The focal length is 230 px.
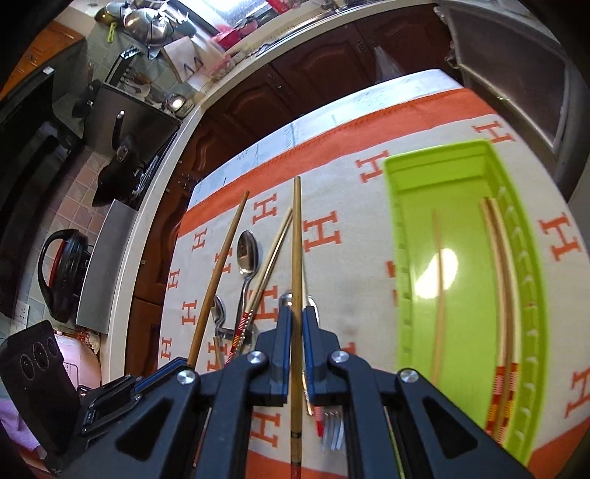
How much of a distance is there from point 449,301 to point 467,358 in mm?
52

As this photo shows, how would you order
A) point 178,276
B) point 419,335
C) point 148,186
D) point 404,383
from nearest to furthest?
point 404,383 < point 419,335 < point 178,276 < point 148,186

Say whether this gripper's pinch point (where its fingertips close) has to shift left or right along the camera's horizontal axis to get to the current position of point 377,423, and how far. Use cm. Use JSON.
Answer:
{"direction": "right", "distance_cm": 2.2}

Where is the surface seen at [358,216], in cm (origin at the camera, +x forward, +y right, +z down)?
(24.1, 6.9, -4.1)

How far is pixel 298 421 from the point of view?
9.9cm

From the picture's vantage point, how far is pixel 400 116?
10.12 inches

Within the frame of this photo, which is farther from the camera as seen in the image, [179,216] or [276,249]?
[179,216]

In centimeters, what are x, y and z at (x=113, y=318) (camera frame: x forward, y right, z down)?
(36.5, -40.4, 14.4)

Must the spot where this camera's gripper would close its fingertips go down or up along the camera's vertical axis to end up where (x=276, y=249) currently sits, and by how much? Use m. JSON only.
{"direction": "up", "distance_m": 0.043}

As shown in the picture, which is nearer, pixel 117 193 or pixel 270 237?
pixel 270 237

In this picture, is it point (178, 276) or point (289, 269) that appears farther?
point (178, 276)

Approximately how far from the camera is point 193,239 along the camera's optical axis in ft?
1.448

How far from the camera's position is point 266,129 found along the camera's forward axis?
0.914 metres

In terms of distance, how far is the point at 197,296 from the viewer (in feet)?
1.176

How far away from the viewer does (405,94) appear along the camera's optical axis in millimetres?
273

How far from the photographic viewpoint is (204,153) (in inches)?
29.79

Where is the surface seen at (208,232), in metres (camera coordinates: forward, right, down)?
(0.412, -0.168, -0.041)

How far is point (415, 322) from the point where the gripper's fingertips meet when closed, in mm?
108

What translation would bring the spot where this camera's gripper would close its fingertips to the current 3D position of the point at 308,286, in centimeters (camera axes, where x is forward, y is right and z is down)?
(11.4, 1.2, -0.1)

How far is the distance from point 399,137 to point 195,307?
40.5cm

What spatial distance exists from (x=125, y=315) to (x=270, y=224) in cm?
40.2

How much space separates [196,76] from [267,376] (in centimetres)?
131.6

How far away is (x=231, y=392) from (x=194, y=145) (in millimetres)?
870

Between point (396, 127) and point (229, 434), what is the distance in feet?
1.134

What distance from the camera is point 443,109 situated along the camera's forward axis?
218 millimetres

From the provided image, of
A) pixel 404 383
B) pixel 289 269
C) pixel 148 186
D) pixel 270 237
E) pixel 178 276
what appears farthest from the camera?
pixel 148 186

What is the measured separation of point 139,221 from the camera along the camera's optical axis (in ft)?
1.561
